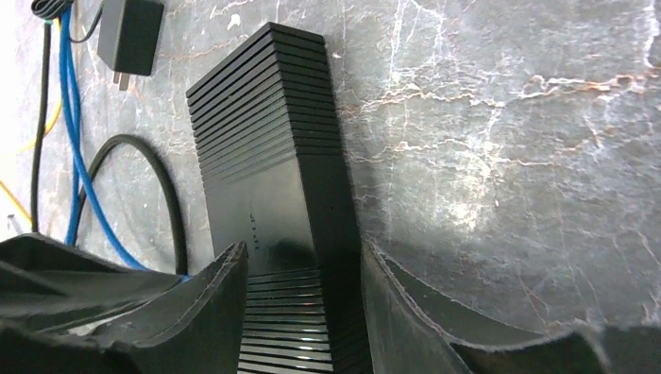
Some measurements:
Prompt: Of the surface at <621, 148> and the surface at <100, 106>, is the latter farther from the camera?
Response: Yes.

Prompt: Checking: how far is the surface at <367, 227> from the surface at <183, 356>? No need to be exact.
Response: Roughly 95 millimeters.

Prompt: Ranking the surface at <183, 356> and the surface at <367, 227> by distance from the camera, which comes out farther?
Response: The surface at <367, 227>.

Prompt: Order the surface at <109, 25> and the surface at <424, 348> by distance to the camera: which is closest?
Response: The surface at <424, 348>.

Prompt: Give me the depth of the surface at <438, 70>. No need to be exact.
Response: Roughly 133 millimeters.

